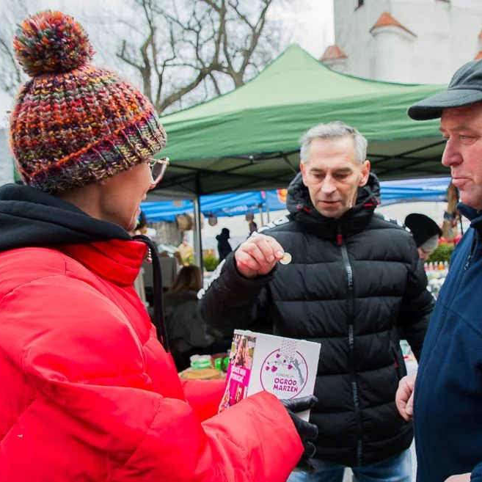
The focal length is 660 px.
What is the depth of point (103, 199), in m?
1.08
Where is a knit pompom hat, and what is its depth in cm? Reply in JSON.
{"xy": [74, 111], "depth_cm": 100.2}
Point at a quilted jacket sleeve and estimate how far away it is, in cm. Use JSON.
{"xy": [416, 304], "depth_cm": 193.4}
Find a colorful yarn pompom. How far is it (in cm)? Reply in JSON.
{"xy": [51, 44], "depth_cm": 100.8}
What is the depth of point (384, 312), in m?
1.83
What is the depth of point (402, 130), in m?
2.70
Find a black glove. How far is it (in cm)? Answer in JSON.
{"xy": [303, 428], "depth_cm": 119.6}
